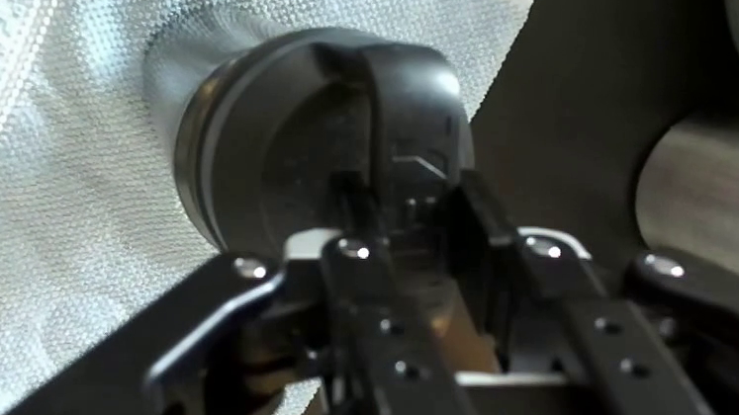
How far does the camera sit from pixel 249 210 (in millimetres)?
202

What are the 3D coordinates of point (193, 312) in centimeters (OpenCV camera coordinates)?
(-2.7, 1.6, 10.8)

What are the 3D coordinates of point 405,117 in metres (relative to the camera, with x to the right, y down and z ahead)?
(0.008, -0.022, 0.178)

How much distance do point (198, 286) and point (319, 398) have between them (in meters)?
0.431

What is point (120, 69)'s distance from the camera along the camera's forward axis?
0.403 metres

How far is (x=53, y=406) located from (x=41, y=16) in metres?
0.352

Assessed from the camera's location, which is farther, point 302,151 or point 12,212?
point 12,212

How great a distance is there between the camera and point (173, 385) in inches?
3.79

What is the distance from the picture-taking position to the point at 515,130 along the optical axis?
516 mm

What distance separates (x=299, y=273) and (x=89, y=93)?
1.049 feet

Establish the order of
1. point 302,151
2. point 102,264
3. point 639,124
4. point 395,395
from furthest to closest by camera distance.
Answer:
point 639,124 > point 102,264 > point 302,151 > point 395,395

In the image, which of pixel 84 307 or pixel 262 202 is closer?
pixel 262 202

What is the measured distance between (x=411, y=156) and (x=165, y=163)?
28.4 cm

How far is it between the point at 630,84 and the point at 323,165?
0.396 metres

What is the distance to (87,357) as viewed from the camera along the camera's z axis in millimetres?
97

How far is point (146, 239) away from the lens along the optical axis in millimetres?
446

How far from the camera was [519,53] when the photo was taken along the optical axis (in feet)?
1.629

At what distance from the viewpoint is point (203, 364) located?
0.103 metres

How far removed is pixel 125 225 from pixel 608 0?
354 mm

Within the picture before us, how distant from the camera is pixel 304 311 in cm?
12.1

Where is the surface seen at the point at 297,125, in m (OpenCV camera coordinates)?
(-0.020, -0.022, 0.197)

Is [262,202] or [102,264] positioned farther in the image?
[102,264]

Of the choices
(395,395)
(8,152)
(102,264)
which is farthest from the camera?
(102,264)
